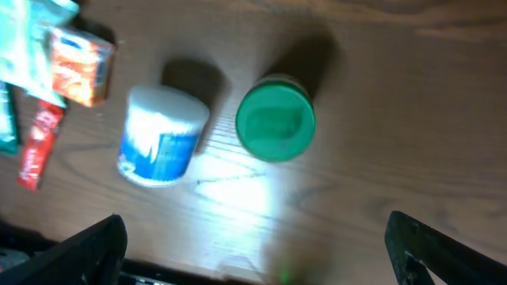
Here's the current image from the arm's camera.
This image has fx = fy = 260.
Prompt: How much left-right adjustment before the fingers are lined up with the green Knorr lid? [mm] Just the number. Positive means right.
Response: 19

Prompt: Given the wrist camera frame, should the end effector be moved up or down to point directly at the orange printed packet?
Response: up

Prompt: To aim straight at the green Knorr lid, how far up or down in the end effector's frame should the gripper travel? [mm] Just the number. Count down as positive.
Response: -4

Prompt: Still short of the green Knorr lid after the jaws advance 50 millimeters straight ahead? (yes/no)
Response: yes

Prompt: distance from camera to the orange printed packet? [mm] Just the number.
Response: 267

